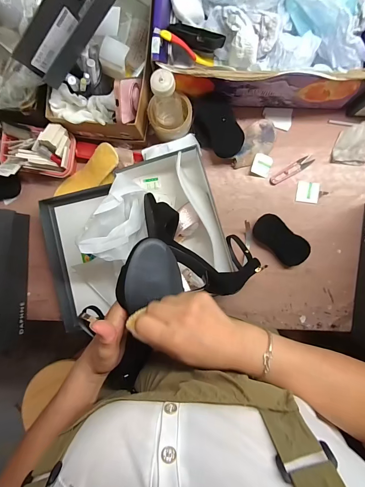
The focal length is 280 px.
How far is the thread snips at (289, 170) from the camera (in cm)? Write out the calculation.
Endpoints: (269, 183), (313, 157)
Real span ≈ 11.3 cm
Span in pixels = √((313 - 269)² + (183 - 157)²) = 51 px
Distance from the camera = focal length × real span / span in pixels = 280 × 11.3 / 51 = 62.0 cm
